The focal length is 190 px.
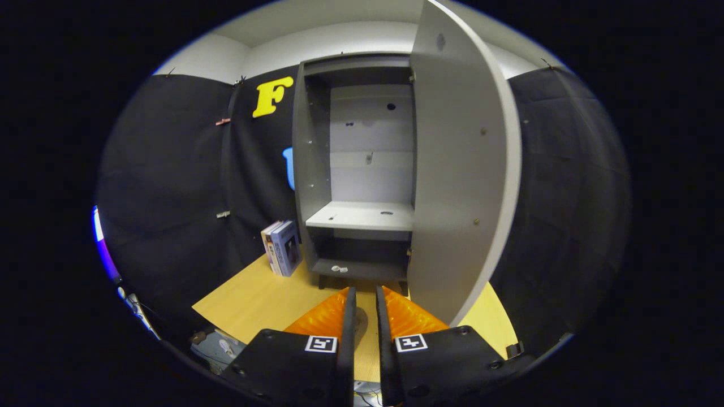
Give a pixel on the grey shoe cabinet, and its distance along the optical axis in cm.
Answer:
[311, 169], 54.1 cm

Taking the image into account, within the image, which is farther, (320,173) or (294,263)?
(294,263)

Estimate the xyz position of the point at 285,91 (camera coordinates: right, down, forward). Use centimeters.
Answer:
(-44.5, -75.2, 74.2)

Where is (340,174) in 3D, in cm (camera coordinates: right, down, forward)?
(-10.8, -17.1, 75.2)

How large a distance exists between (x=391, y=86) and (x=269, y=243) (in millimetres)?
860

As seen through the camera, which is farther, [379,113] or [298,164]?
[379,113]

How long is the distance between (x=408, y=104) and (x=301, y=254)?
900 millimetres

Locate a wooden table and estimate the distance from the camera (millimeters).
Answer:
[254,299], 534 millimeters

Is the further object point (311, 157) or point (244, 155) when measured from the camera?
point (244, 155)

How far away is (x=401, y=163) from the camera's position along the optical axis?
0.705 m

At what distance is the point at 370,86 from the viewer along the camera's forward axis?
0.578 meters

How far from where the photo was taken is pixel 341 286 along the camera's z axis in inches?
26.12

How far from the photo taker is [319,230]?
66.5 cm

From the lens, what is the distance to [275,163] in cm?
89.0

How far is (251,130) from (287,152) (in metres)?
0.308

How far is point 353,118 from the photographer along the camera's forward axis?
2.145ft

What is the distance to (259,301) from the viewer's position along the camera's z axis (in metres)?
0.532

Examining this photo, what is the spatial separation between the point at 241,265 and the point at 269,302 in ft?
2.156

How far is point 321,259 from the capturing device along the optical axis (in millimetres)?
669
